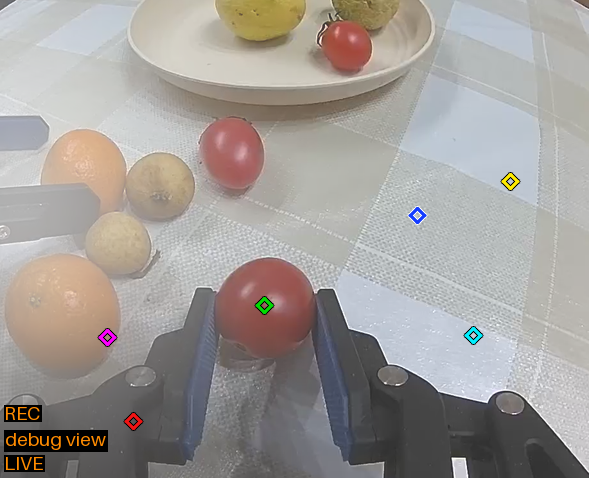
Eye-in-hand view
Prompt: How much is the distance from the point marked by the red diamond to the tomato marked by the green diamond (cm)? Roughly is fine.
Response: Approximately 5 centimetres.

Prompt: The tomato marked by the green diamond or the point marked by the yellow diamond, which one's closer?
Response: The tomato marked by the green diamond, it seems.

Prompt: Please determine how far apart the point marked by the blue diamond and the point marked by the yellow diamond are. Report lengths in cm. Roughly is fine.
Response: approx 6 centimetres

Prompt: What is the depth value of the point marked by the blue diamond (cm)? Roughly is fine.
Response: It's 17 centimetres away.

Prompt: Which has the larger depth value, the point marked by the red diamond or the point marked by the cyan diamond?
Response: The point marked by the cyan diamond is the farther one.

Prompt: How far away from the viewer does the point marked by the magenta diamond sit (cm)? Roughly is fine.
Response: The camera is 12 centimetres from the point marked by the magenta diamond.

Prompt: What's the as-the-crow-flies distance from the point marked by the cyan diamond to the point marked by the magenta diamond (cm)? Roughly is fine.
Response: 13 centimetres or so.

